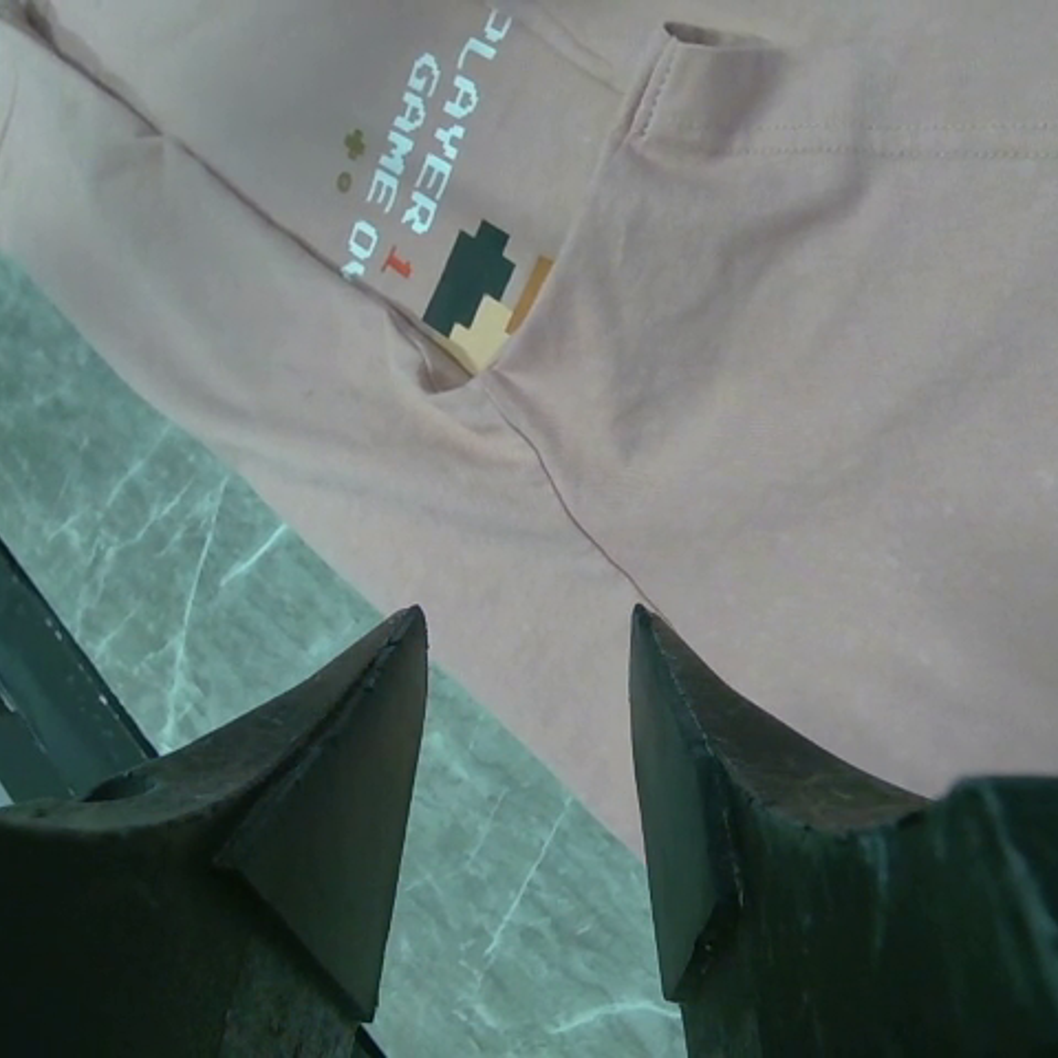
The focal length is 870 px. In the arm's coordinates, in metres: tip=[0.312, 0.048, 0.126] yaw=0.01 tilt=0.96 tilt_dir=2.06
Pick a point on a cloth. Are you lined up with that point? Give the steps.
Cloth: at (838, 303)
Going straight down, the gripper lands at: (762, 572)
Offset right in the picture ≈ 0.021 m
Offset up in the picture ≈ 0.073 m
Picture right, in the arm's axes = (cos(yaw), sin(yaw)) = (cos(0.01), sin(0.01)) = (1.000, 0.010)
Picture up, in the arm's axes = (-sin(yaw), cos(yaw)) = (-0.010, 1.000)
Move = offset right × picture right + offset up × picture up = 0.021 × (1.000, 0.010) + 0.073 × (-0.010, 1.000) = (0.020, 0.073) m
New position = tip + move = (0.312, 0.048) + (0.020, 0.073) = (0.332, 0.121) m
Distance to move = √(0.020² + 0.073²) = 0.076 m
Lined up (within 0.02 m)? 0.076 ≥ 0.02, so no
